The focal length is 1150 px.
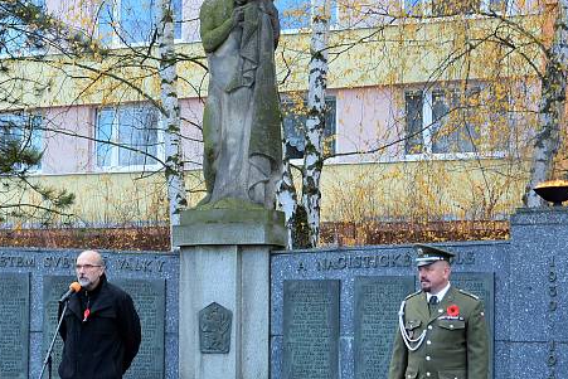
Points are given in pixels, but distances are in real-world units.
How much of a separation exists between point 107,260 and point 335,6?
14890 millimetres

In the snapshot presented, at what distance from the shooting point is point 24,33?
707 inches

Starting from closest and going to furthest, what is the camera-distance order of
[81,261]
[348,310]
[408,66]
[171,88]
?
1. [81,261]
2. [348,310]
3. [171,88]
4. [408,66]

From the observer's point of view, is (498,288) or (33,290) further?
(33,290)

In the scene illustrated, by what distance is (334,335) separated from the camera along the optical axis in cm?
1072

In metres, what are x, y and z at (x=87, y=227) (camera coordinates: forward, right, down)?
(26.36, -4.52, 0.87)

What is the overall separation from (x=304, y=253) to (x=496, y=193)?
1235 cm

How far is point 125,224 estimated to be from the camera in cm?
2582

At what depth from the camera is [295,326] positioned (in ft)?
35.8

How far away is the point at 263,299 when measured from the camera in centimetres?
1103

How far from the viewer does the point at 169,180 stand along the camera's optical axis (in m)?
16.6

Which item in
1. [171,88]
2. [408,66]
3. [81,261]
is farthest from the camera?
[408,66]

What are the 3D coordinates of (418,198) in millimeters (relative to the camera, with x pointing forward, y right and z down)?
(23314, 2726, 181)

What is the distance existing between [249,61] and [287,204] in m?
5.22

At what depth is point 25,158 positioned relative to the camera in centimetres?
1841

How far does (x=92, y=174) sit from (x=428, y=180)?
9.53 metres

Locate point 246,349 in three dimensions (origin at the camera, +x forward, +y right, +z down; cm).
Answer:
(1099, -36, 154)

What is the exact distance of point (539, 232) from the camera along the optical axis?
9651 millimetres

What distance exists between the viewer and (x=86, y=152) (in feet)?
95.0

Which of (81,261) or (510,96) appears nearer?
(81,261)

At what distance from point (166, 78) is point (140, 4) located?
11.3 metres

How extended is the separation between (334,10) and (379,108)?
7.97ft

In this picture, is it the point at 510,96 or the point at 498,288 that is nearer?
the point at 498,288
